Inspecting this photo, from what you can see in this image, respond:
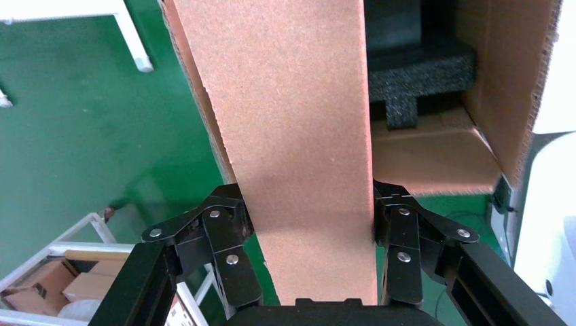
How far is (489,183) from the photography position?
258 mm

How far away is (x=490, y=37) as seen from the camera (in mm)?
295

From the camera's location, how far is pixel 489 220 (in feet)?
3.679

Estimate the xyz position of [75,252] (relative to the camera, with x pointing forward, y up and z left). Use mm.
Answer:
(1311, -384, 958)

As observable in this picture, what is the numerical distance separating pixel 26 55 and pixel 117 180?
676 millimetres

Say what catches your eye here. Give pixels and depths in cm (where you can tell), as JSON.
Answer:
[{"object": "foam", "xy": [422, 74], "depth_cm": 34.7}, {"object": "small box", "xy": [298, 135]}]

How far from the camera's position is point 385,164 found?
1.119ft

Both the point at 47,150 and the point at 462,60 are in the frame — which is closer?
the point at 462,60

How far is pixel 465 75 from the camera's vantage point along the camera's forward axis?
336 millimetres

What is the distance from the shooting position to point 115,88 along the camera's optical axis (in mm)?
1274

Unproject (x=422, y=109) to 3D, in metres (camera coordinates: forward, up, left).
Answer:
(0.432, 0.085, -0.196)

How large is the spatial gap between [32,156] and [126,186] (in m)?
0.579

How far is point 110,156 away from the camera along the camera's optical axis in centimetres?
150.3

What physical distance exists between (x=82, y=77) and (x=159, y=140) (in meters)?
0.414

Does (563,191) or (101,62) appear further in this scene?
(101,62)

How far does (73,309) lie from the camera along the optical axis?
1.084 meters

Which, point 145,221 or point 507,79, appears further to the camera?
point 145,221

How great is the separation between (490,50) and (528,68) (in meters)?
0.088
